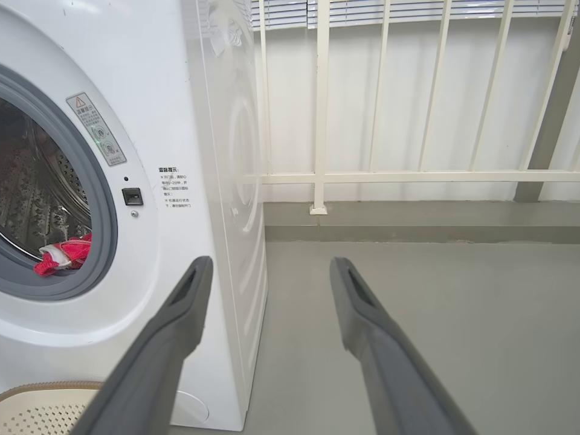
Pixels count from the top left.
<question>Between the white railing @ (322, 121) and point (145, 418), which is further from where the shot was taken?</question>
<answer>the white railing @ (322, 121)</answer>
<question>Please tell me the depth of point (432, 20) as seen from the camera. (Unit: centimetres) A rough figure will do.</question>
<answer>116 centimeters</answer>
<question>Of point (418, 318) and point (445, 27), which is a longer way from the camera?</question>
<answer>point (445, 27)</answer>
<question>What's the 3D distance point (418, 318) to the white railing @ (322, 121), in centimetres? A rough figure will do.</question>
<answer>80 centimeters</answer>
